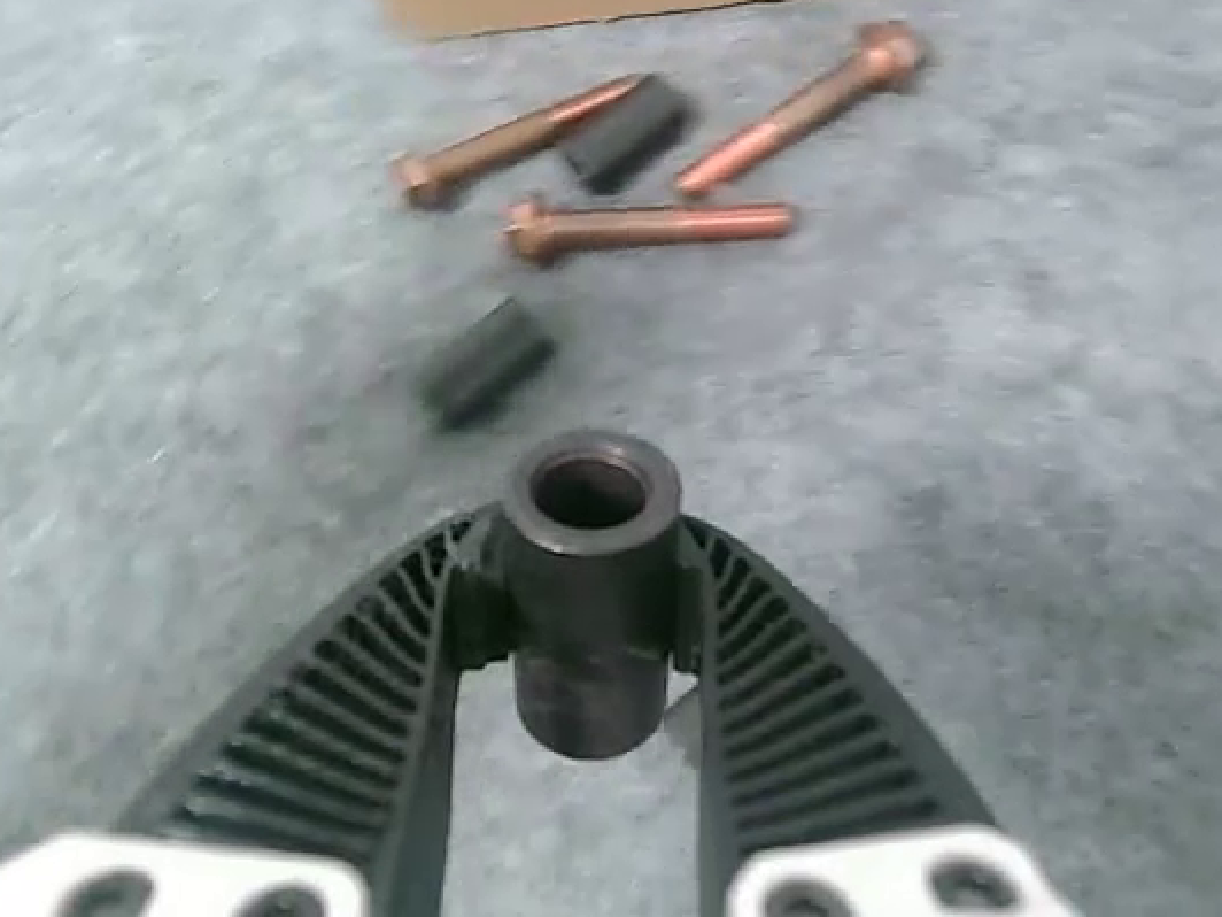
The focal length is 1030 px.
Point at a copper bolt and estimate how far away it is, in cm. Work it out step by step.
Location: (890, 54)
Opposite edges: (723, 183), (912, 33)
Size in pixels = sqrt((912 - 723)^2 + (183 - 33)^2) = 241 px
True size: about 6.4 cm
Distance = focal length * true size / size in pixels = 1030 * 6.4 / 241 = 27.4 cm
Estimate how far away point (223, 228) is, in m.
0.310
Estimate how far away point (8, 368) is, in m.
0.299
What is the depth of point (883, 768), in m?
0.087
